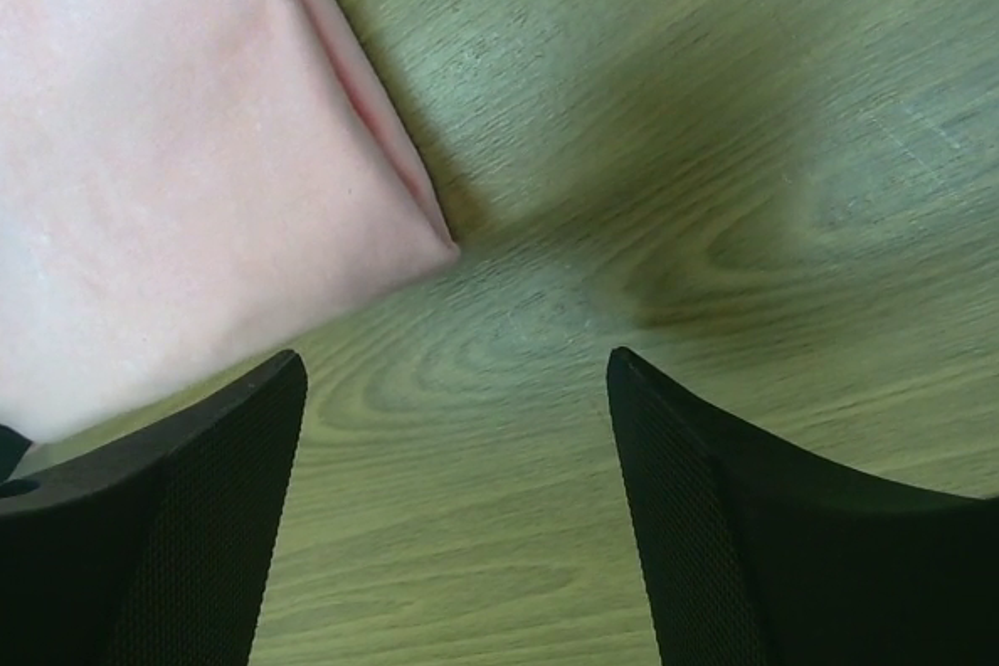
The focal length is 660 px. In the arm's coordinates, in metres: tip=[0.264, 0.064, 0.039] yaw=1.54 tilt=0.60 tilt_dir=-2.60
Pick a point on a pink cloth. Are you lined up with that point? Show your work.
Pink cloth: at (180, 175)
Where the gripper would land, going straight down: (492, 317)
Offset right in the picture ≈ -0.078 m
Offset up in the picture ≈ 0.037 m
Picture right, in the arm's axes = (cos(yaw), sin(yaw)) = (cos(1.54), sin(1.54)) = (0.031, 1.000)
Picture up, in the arm's axes = (-sin(yaw), cos(yaw)) = (-1.000, 0.031)
Move = offset right × picture right + offset up × picture up = -0.078 × (0.031, 1.000) + 0.037 × (-1.000, 0.031) = (-0.039, -0.077) m
Target = tip + move = (0.264, 0.064) + (-0.039, -0.077) = (0.225, -0.013) m
Distance to move = √((-0.039)² + (-0.077)²) = 0.086 m
Lined up (within 0.02 m)? 0.086 ≥ 0.02, so no
